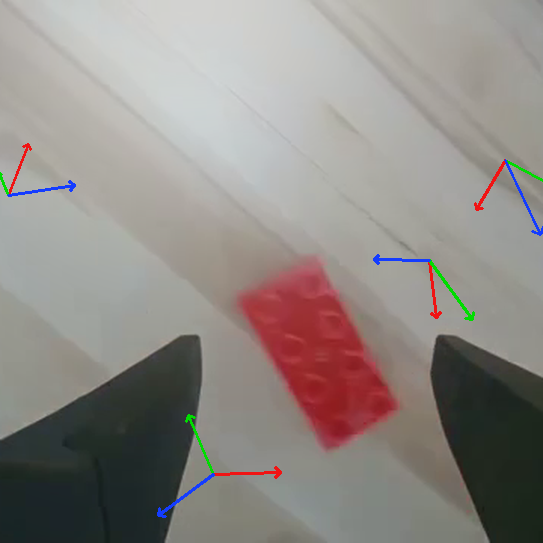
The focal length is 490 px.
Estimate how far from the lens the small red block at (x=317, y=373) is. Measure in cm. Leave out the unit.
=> 16.9
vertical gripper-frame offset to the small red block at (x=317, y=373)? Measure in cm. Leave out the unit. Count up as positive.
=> -3.6
